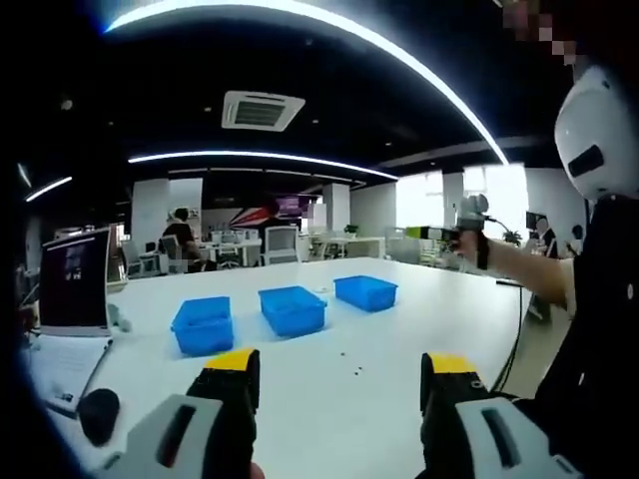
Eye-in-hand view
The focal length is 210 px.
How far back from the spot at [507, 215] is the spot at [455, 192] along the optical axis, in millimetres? 868
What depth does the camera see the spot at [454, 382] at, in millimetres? 69
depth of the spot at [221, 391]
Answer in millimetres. 64
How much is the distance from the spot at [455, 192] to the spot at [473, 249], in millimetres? 4727
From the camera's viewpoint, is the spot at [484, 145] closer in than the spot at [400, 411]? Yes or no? No.
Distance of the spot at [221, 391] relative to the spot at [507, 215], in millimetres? 4901
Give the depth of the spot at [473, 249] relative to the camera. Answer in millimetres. 355
